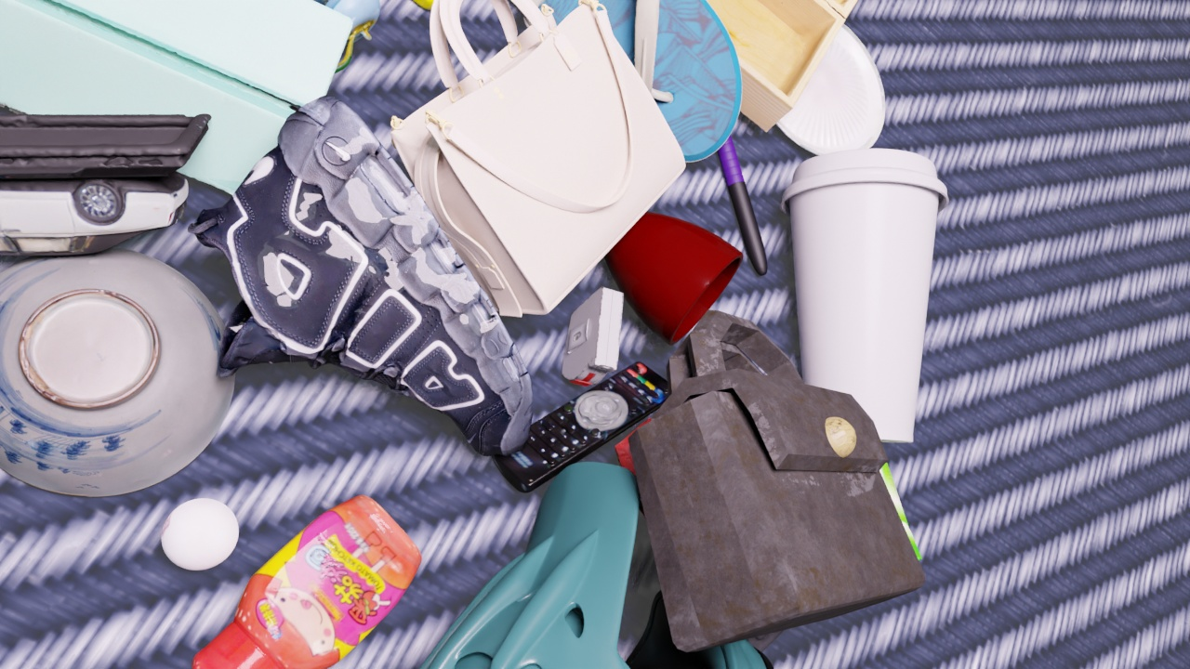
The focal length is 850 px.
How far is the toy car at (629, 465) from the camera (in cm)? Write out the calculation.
Opposite edges: (629, 433), (761, 650)
Real size across the view ≈ 18.5 cm
Apparent size = √((761 − 629)² + (650 − 433)²) = 254 px
Depth = focal length × real size ÷ apparent size = 850 × 18.5 ÷ 254 = 61.9 cm
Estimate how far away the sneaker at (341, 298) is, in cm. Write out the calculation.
Opposite edges: (288, 117), (513, 453)
Real size across the view ≈ 24.6 cm
Apparent size = √((513 − 288)² + (453 − 117)²) = 404 px
Depth = focal length × real size ÷ apparent size = 850 × 24.6 ÷ 404 = 51.8 cm
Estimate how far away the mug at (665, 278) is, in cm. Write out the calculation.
Opposite edges: (717, 235), (643, 322)
Real size across the view ≈ 8.7 cm
Apparent size = √((717 − 643)² + (322 − 235)²) = 114 px
Depth = focal length × real size ÷ apparent size = 850 × 8.7 ÷ 114 = 64.9 cm
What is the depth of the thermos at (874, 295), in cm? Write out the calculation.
Opposite edges: (922, 156), (883, 441)
Real size across the view ≈ 23.5 cm
Apparent size = √((922 − 883)² + (441 − 156)²) = 288 px
Depth = focal length × real size ÷ apparent size = 850 × 23.5 ÷ 288 = 69.4 cm
